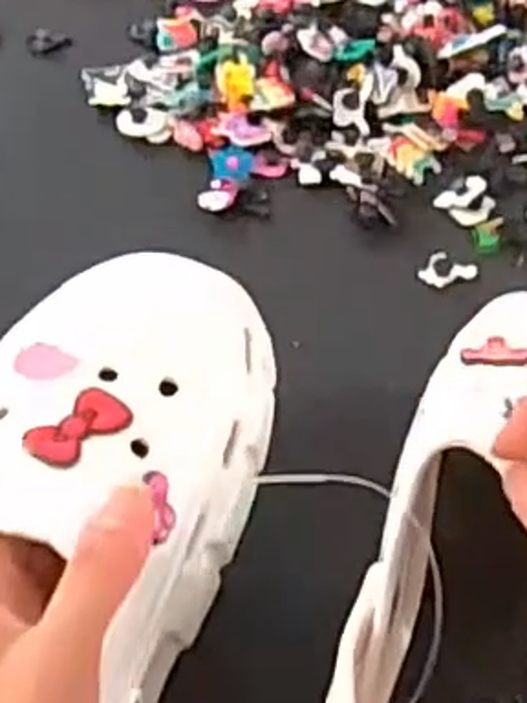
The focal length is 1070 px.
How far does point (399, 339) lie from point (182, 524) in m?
0.200

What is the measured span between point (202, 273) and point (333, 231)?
0.599 feet

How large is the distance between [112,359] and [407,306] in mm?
211

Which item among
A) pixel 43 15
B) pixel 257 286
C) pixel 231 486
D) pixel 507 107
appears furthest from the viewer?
pixel 43 15

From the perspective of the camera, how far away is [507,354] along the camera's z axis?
414 mm

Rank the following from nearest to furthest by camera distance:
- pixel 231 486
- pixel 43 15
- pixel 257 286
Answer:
pixel 231 486 < pixel 257 286 < pixel 43 15

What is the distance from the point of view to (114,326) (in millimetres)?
395

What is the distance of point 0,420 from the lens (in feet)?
1.256

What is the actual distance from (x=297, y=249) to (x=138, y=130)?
0.139m

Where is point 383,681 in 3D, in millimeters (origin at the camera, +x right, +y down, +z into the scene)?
(40, 107, 358)

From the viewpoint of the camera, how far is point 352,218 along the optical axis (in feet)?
1.933

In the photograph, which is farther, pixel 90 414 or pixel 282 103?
pixel 282 103

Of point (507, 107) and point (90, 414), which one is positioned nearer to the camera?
point (90, 414)

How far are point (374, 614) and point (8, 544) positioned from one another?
116mm

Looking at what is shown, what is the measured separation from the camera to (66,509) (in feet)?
1.124

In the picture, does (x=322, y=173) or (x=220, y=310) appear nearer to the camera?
(x=220, y=310)

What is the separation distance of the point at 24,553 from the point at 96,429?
4.8 cm

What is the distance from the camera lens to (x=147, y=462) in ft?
1.206

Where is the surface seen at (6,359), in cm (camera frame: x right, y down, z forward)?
(-9.1, 0.2, 39.7)

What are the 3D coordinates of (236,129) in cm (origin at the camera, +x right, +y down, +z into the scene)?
(-1.6, -13.2, 62.8)

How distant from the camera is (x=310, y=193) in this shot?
60.8 cm

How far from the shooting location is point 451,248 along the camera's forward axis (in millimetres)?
574

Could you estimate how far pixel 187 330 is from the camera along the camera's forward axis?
40.2 centimetres
